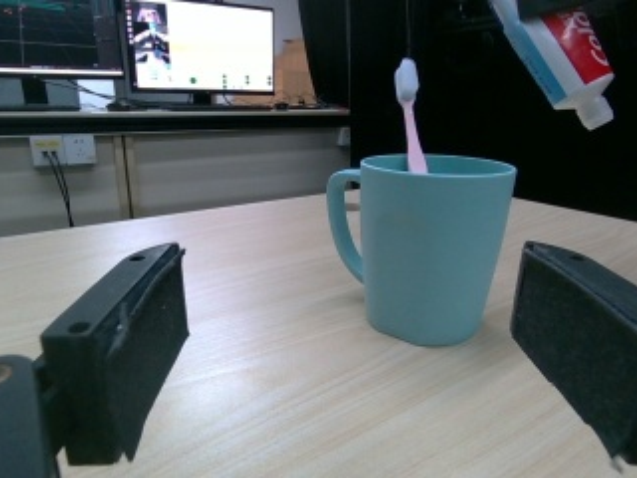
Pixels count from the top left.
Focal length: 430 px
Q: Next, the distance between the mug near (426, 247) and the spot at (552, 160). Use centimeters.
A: 118.8
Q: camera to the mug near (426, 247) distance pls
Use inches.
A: 9.0
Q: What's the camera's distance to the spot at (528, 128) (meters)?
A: 1.289
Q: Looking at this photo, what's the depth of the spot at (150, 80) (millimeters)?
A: 1668
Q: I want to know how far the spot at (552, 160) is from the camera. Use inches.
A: 48.3
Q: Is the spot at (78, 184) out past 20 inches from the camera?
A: Yes
